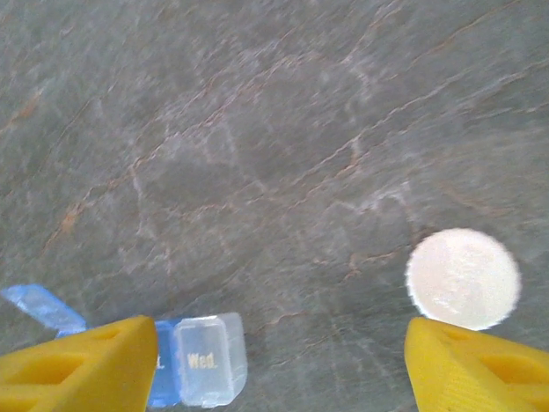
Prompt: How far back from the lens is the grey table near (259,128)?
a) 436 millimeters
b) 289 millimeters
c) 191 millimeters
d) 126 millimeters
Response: c) 191 millimeters

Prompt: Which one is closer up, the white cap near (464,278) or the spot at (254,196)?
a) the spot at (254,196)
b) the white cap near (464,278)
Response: b) the white cap near (464,278)

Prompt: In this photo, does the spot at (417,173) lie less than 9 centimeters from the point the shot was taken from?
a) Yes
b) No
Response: b) No

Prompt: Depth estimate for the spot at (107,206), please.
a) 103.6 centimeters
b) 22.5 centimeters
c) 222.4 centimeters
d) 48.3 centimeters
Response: b) 22.5 centimeters

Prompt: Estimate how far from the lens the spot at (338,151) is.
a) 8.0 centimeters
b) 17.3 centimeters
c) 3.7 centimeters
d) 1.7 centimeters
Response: b) 17.3 centimeters

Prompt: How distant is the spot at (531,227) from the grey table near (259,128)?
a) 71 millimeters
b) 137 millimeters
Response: b) 137 millimeters

